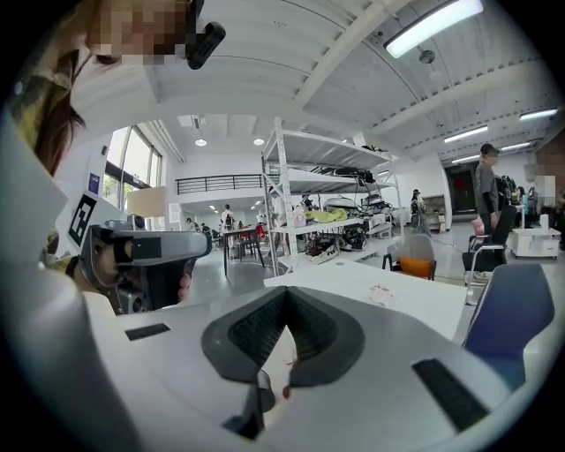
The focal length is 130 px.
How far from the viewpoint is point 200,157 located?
6144mm

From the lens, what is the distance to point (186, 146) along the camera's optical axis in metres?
5.41

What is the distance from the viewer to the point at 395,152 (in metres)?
2.92

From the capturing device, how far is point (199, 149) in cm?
594.2

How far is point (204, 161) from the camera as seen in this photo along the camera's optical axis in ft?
20.44

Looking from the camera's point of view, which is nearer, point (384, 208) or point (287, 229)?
point (287, 229)

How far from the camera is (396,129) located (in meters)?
2.18

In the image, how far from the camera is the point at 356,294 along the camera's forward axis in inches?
18.93

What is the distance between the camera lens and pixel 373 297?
1.305 feet

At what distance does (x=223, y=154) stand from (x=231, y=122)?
243.2 centimetres

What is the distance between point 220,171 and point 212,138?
181.1 centimetres

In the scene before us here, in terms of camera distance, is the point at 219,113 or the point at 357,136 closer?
the point at 219,113

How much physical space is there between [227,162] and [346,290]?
7.91 metres

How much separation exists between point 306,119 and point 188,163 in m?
7.09

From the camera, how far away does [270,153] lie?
135.5 cm

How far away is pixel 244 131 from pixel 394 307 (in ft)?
23.24

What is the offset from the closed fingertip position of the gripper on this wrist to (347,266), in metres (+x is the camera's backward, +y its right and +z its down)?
(-0.687, 0.405, 0.245)

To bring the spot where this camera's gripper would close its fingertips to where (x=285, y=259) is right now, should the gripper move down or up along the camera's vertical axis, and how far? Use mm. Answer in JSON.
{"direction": "down", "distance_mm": 395}

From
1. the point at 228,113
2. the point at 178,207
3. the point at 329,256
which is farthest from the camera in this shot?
the point at 178,207

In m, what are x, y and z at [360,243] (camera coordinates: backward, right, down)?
(-1.328, 0.812, 0.250)

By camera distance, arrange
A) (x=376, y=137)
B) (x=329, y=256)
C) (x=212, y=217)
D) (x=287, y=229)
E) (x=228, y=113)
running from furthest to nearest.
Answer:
(x=212, y=217) > (x=376, y=137) > (x=228, y=113) > (x=329, y=256) > (x=287, y=229)

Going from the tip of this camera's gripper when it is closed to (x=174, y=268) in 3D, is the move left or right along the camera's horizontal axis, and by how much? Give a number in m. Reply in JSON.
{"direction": "left", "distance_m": 0.118}

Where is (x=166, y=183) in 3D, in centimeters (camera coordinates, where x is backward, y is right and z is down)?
(-477.4, -549.4, -170.6)

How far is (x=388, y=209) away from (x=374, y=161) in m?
0.88

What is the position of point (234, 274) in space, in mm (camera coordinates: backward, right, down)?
(-2126, -895, 934)

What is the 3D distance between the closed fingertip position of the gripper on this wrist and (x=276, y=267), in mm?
1518

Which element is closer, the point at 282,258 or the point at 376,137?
the point at 282,258
